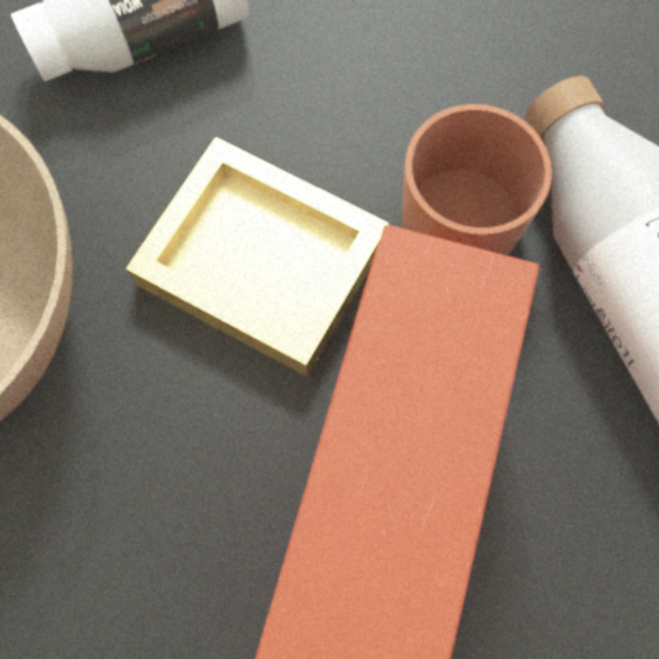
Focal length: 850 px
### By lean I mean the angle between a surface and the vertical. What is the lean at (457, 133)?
about 3°

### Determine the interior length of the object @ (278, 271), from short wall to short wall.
about 0.067 m

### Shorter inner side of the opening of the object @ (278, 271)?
about 0.053 m

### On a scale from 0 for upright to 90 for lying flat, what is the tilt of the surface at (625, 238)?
about 52°

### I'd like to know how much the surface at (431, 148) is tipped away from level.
about 87°

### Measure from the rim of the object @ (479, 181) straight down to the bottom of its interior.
about 0.043 m

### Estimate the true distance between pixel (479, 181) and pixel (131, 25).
about 0.165 m

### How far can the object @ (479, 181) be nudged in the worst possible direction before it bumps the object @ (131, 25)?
about 0.108 m

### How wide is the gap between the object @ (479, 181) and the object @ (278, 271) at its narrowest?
about 0.008 m

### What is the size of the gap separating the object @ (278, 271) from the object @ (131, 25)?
about 0.053 m

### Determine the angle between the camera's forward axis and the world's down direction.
about 19°

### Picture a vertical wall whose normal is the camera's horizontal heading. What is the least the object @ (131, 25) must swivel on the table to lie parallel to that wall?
about 27°

